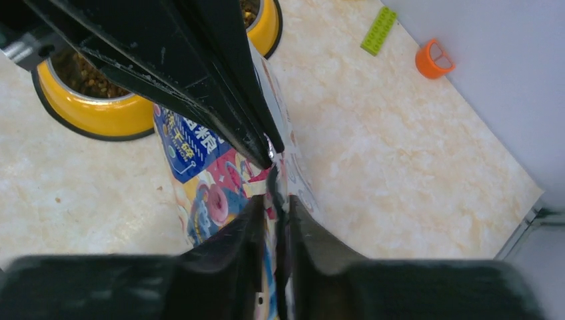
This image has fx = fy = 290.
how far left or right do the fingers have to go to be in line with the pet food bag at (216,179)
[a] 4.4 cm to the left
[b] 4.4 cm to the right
a
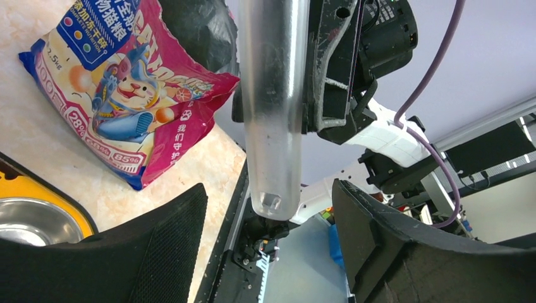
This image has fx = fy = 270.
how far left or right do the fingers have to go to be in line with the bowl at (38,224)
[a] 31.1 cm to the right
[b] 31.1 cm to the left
b
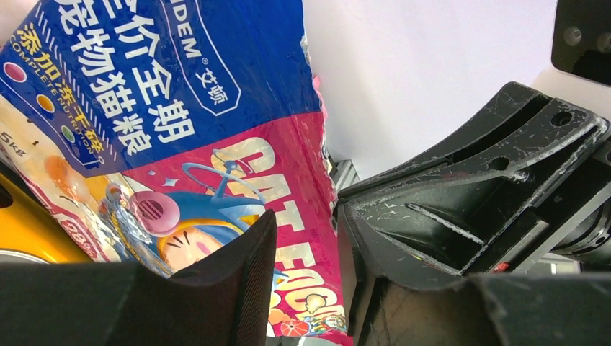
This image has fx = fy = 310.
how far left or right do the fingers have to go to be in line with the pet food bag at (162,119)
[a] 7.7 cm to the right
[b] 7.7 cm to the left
b
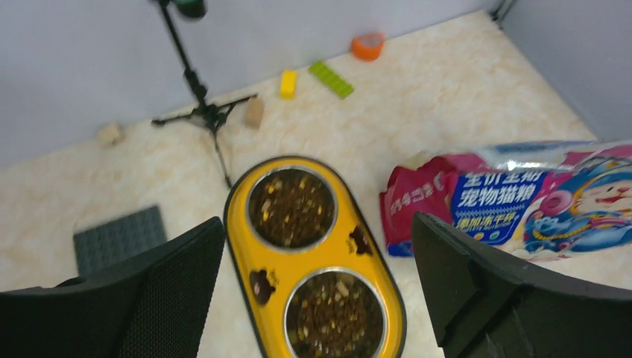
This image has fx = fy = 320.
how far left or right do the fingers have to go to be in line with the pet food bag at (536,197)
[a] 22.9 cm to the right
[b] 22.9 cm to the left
a
